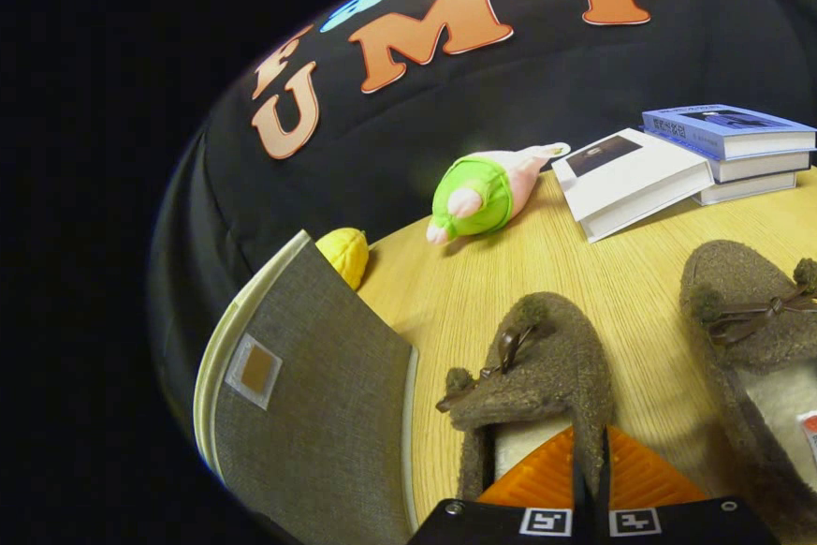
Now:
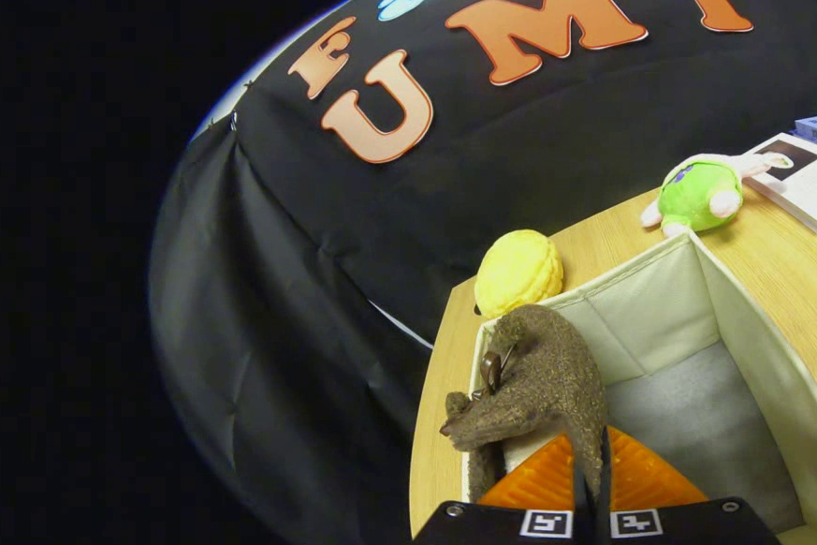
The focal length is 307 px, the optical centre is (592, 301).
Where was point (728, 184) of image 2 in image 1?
[477, 182]
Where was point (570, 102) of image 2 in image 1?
[422, 105]
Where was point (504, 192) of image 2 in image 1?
[360, 190]
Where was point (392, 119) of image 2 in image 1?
[292, 121]
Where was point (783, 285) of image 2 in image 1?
[498, 296]
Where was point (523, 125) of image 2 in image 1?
[381, 127]
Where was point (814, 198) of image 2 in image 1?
[594, 195]
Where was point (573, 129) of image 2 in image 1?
[420, 131]
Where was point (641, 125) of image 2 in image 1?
[485, 126]
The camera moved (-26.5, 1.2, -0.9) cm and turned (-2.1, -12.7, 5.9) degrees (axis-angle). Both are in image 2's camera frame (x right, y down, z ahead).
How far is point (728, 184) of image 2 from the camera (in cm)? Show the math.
Same point in image 1: (477, 182)
Lens distortion: too large to triangulate
Depth ~ 35.5 cm
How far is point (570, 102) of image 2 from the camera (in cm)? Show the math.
Same point in image 1: (422, 105)
Lens distortion: too large to triangulate
Depth ~ 52.1 cm
